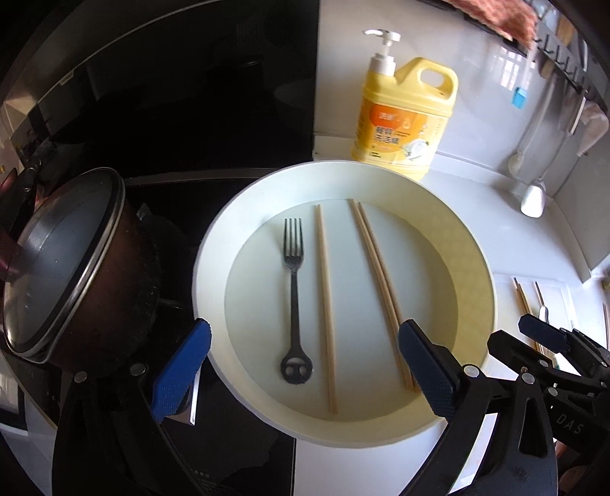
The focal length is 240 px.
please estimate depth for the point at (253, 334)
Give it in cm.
Approximately 20.7 cm.
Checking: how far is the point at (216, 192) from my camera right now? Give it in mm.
Approximately 345 mm.
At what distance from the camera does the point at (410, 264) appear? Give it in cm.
It's roughly 25.5 cm from the lens.
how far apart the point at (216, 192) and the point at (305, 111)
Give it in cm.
The distance is about 18.4 cm.
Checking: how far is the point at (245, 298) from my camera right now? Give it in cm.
Approximately 22.7 cm.
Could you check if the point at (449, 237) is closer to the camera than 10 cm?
No.
